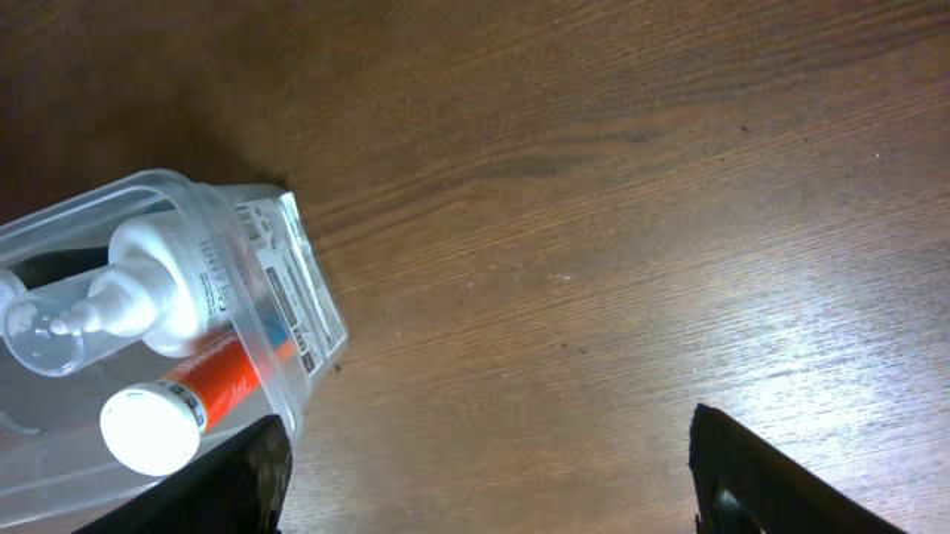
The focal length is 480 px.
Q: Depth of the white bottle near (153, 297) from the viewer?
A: around 19cm
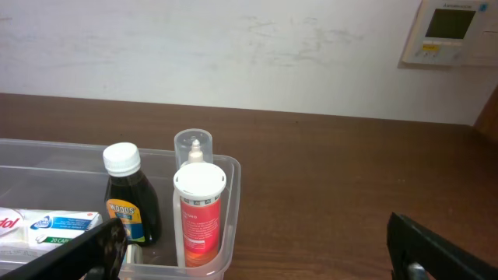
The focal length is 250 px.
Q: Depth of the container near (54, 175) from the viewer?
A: around 27cm
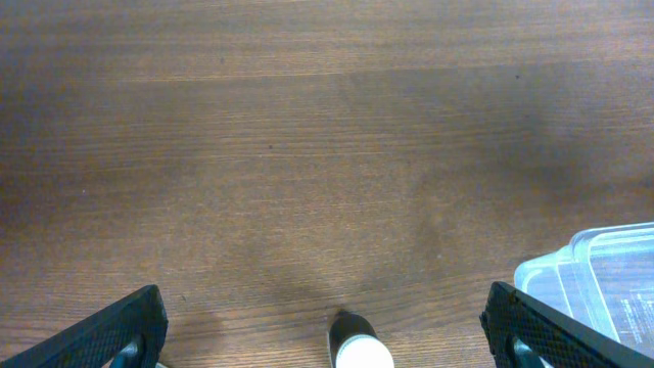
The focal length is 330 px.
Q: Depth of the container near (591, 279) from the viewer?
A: around 21cm
